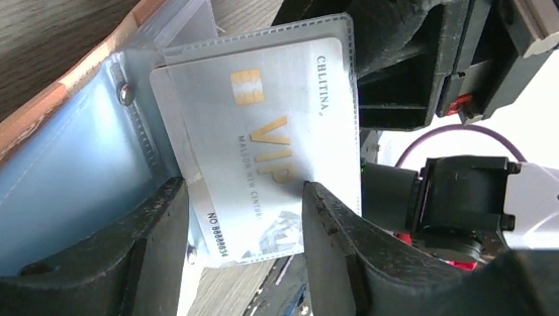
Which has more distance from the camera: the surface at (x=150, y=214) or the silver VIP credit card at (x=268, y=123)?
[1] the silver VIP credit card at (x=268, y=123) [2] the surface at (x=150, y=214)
1
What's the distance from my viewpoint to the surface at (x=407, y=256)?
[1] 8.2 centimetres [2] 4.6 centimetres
1
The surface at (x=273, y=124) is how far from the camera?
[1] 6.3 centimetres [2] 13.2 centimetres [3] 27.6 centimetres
2
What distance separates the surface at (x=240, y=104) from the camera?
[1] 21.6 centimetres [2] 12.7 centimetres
2
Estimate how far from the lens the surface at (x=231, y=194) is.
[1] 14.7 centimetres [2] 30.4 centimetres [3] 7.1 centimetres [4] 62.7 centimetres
1
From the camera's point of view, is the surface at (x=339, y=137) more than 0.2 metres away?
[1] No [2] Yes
1
